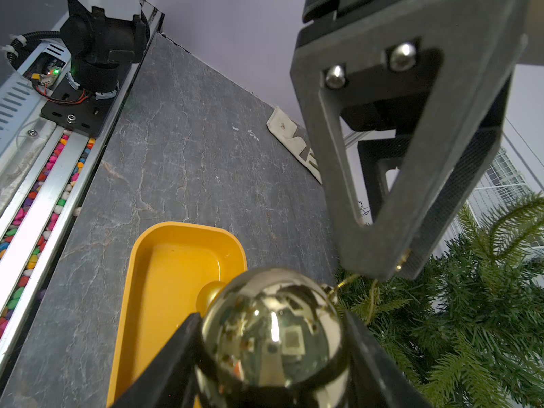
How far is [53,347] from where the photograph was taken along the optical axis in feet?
0.829

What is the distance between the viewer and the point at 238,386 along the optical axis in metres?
0.066

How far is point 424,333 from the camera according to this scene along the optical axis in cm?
27.1

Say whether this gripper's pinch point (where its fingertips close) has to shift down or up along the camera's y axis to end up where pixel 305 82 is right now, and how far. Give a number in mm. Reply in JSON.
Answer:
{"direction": "up", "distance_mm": 86}

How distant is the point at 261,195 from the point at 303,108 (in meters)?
0.471

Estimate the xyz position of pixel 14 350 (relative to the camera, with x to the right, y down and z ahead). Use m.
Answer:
(-0.271, 0.143, 0.238)

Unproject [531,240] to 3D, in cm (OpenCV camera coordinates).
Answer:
(22.4, 2.9, 20.3)

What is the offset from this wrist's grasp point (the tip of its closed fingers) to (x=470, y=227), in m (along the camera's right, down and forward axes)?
(0.221, -0.024, 0.163)

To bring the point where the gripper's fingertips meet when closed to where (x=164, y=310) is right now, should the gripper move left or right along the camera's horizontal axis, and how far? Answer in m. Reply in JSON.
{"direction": "left", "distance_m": 0.155}

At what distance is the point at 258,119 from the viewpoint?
2.163 ft

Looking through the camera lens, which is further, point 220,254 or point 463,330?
point 220,254

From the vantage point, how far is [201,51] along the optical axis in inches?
23.73

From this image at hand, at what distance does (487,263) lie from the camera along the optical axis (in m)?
0.249

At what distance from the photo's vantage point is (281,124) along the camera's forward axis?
2.344 ft

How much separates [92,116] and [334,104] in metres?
0.436

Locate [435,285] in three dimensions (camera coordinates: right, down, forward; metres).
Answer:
(0.196, 0.091, 0.281)

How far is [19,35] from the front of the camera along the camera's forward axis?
0.335 m

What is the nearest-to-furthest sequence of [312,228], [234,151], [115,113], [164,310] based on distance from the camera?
1. [164,310]
2. [115,113]
3. [234,151]
4. [312,228]

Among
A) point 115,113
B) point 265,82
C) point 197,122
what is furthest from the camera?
point 265,82

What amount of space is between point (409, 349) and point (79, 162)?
20.19 inches

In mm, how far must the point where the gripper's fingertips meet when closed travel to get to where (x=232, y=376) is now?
30

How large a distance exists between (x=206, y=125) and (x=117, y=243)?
0.308m

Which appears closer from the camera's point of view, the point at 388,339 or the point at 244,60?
the point at 388,339

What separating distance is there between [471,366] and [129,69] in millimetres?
664

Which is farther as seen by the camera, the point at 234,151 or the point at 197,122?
the point at 234,151

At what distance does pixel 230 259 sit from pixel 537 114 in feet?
2.384

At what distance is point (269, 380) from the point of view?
0.216 ft
